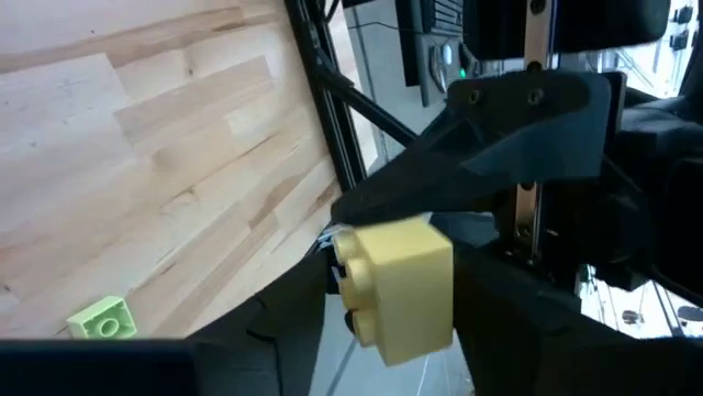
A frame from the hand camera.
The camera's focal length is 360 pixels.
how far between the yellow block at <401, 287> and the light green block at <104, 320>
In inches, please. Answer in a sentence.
Measured point to point, the yellow block at <401, 287> and the light green block at <104, 320> are 11 in apart.

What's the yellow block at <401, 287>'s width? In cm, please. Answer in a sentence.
The span of the yellow block at <401, 287> from edge to edge is 3 cm.

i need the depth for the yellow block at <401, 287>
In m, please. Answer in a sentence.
The yellow block at <401, 287> has a depth from the camera of 0.08 m.

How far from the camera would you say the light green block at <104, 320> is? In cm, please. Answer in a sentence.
The depth of the light green block at <104, 320> is 26 cm.

